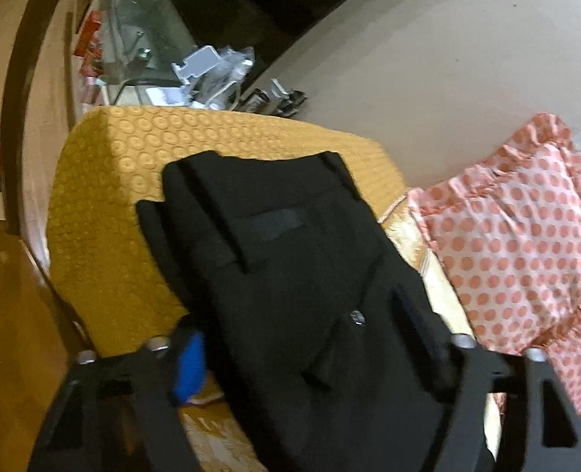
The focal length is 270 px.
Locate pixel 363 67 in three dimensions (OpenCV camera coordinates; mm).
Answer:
(182, -434, 589)

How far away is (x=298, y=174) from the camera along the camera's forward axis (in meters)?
0.181

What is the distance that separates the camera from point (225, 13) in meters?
0.540

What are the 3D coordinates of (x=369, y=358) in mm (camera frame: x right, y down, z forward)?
(43, 71, 139)

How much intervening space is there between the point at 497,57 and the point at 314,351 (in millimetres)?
734

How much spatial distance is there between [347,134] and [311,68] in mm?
392

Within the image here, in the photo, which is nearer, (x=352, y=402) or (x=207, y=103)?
(x=352, y=402)

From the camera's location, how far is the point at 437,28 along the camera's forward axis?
45.4cm

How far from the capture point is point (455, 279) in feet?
1.559

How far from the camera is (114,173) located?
115 millimetres

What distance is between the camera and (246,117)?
214 mm

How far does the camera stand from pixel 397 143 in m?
0.604

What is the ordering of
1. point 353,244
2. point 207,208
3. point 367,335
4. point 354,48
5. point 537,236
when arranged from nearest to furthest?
1. point 207,208
2. point 367,335
3. point 353,244
4. point 537,236
5. point 354,48

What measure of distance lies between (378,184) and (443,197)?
8.36 inches

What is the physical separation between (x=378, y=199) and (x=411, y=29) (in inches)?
20.08

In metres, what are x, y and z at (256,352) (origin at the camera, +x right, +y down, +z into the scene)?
(-0.014, 0.045, 0.098)

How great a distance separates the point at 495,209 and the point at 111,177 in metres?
0.589

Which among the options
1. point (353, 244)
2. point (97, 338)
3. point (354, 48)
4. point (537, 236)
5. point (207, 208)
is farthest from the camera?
point (354, 48)

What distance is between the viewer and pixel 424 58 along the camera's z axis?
0.503 meters

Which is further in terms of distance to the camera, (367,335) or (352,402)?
(367,335)

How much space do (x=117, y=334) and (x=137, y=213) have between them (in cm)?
14.9

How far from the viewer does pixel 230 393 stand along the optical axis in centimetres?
9.4

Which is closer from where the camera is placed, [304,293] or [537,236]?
[304,293]
